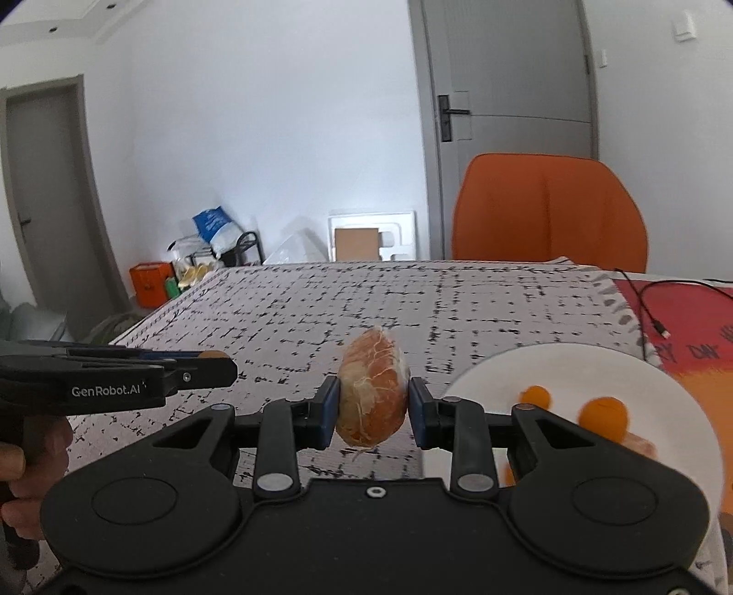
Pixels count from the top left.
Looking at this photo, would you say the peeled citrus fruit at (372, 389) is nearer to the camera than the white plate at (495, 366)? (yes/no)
yes

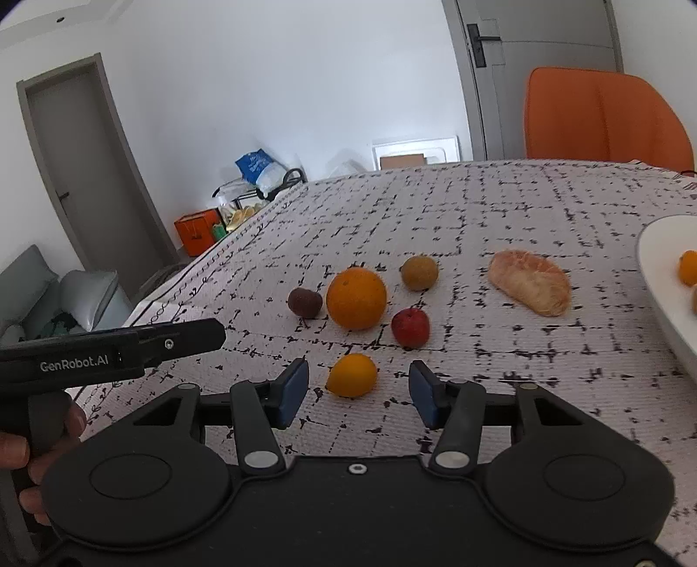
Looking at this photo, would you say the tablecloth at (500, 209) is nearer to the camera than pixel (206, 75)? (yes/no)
yes

